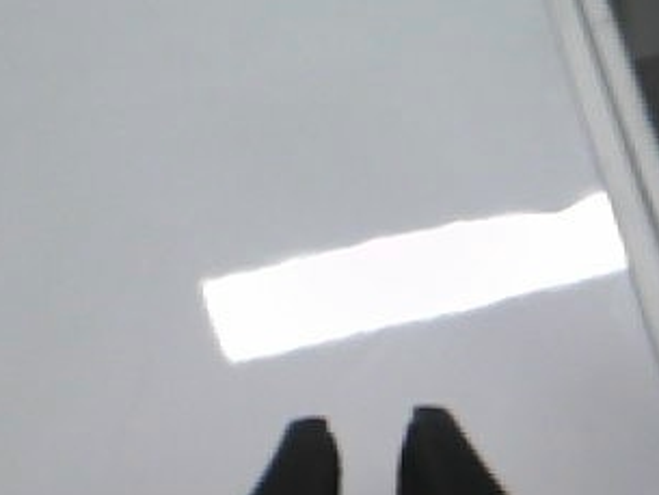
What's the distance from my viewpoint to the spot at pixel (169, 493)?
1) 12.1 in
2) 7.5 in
1)

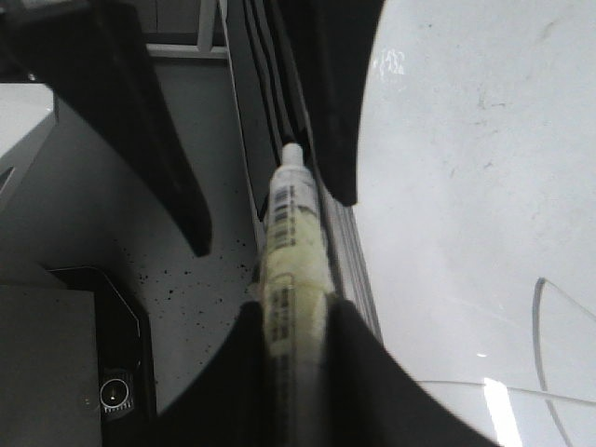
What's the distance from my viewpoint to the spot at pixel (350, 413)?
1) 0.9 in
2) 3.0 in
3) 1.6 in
2)

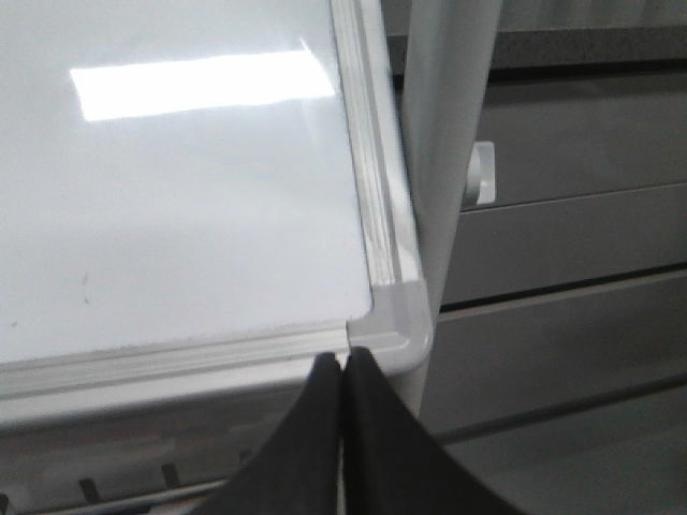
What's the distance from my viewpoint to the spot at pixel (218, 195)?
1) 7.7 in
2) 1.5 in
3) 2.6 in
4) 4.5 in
1)

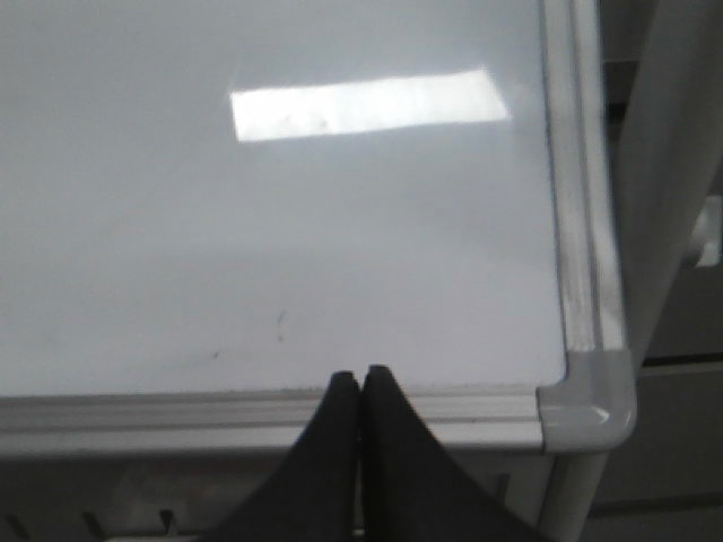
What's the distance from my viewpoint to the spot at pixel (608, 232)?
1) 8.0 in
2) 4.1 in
1)

